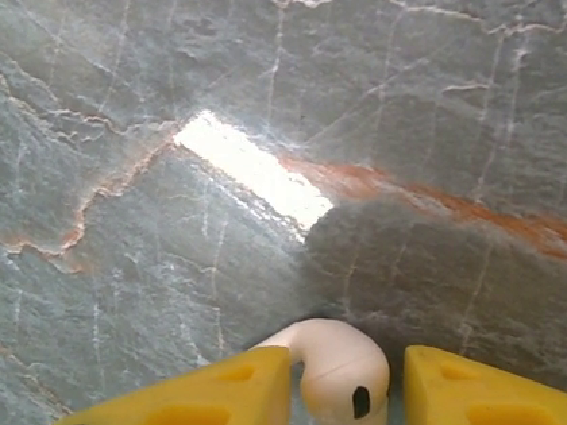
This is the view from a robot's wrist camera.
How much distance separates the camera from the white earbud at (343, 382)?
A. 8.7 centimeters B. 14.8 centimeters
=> A. 8.7 centimeters
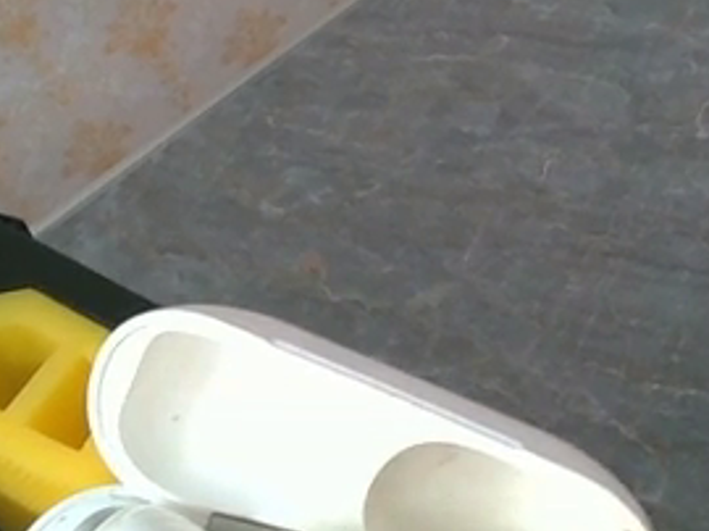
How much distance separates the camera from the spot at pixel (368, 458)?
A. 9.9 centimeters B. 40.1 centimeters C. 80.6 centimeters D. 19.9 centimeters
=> A. 9.9 centimeters
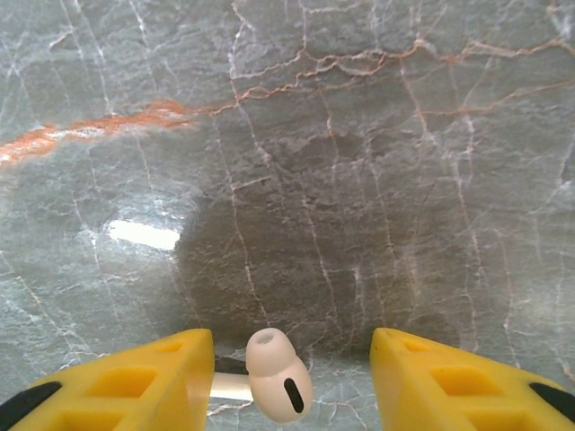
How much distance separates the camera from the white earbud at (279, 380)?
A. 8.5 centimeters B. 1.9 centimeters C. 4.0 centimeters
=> A. 8.5 centimeters
